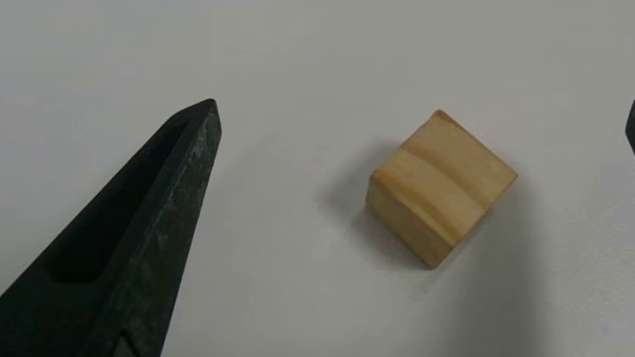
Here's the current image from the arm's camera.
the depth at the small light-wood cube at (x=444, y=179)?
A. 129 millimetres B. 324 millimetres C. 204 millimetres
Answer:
A
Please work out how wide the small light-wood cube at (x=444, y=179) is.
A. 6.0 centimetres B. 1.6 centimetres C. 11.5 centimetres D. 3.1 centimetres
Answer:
D
